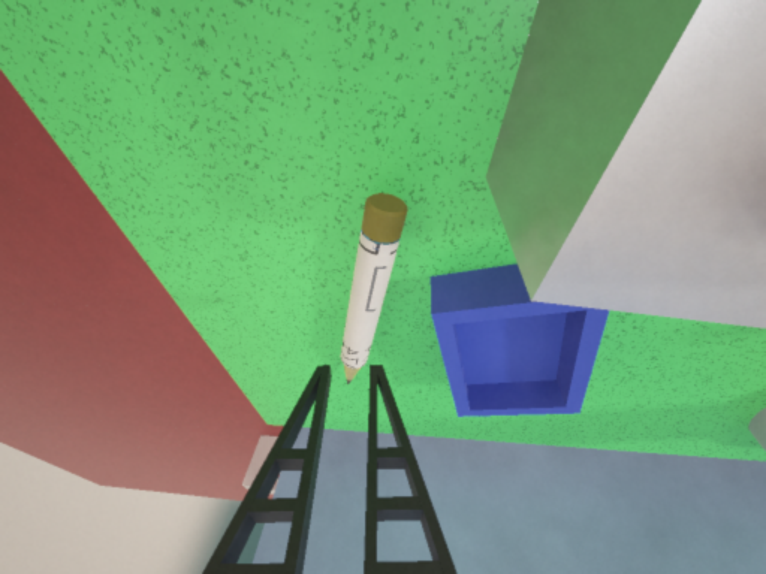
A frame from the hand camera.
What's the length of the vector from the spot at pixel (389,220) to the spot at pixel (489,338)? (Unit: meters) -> 0.08 metres.
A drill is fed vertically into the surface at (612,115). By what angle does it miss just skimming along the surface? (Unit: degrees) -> 0°.
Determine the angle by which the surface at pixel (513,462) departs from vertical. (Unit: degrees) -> 0°.
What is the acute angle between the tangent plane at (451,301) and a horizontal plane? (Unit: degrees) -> 90°.
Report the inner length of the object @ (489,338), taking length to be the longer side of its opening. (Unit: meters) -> 0.07 metres.
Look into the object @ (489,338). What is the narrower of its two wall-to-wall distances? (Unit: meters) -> 0.05 metres.
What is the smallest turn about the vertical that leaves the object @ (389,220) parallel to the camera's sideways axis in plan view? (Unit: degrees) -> 79°.
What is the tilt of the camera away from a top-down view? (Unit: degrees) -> 43°.
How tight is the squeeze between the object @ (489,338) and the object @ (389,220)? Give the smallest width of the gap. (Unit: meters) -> 0.02 metres.
